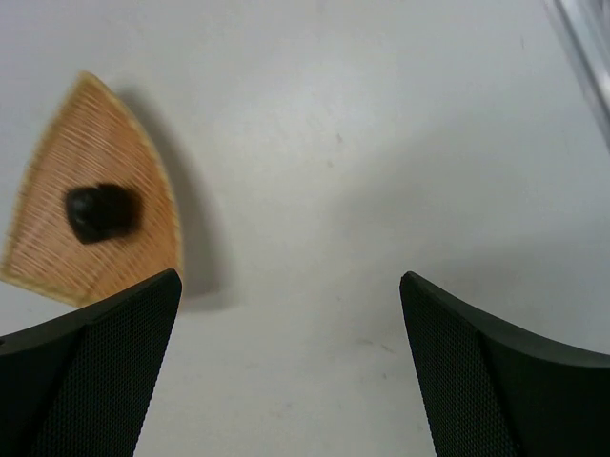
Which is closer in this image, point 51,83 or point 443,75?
point 443,75

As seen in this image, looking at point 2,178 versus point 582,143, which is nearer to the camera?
point 582,143

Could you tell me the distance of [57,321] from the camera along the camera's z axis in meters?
0.089

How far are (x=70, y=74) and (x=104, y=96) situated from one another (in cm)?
8.3

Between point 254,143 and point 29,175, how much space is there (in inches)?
9.17

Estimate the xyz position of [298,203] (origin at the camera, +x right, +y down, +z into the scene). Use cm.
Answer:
(-0.6, -2.7, 32.8)

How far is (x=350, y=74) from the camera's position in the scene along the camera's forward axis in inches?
11.83

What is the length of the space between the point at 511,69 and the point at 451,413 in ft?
0.881

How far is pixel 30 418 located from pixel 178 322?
1.056 feet

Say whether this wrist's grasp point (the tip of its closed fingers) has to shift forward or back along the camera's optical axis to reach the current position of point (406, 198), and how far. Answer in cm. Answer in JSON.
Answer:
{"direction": "forward", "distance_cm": 15.6}

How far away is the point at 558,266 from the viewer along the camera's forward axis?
286 millimetres

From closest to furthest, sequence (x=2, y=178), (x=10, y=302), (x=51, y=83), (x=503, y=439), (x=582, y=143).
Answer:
(x=503, y=439) < (x=582, y=143) < (x=51, y=83) < (x=2, y=178) < (x=10, y=302)

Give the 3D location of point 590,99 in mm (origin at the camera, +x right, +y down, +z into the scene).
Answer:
(204, -97, 264)

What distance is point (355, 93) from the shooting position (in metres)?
0.302

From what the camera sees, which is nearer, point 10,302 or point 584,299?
point 584,299

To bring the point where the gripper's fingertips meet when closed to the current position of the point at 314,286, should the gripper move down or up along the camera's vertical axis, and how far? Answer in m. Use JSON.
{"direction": "down", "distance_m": 0.030}

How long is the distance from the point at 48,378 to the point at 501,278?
1.002ft

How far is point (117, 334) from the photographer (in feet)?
0.332

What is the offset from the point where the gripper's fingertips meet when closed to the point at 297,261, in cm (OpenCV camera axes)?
(0.0, 0.8, 18.7)

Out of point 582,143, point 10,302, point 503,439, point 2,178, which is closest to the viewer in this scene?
point 503,439

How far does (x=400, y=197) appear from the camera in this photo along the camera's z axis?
1.005ft

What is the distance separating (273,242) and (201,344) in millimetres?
133

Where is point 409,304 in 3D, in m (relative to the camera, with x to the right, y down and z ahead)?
(0.038, 0.026, 0.137)

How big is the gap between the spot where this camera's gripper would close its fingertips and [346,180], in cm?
18.1

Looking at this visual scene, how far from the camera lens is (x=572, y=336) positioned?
0.291 meters

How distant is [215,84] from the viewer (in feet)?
1.079

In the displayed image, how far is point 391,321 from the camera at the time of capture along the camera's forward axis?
32.4 cm
